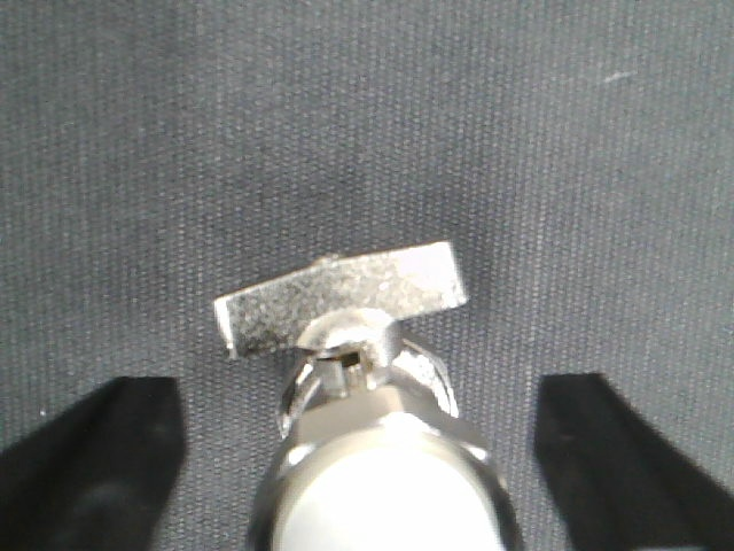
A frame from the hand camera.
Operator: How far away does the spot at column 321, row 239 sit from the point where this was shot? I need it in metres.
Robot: 0.139 metres
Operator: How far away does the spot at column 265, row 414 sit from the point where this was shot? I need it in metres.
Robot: 0.150 metres
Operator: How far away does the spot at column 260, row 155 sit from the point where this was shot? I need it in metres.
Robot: 0.135 metres
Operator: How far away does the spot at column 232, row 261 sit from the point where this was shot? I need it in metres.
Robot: 0.138 metres
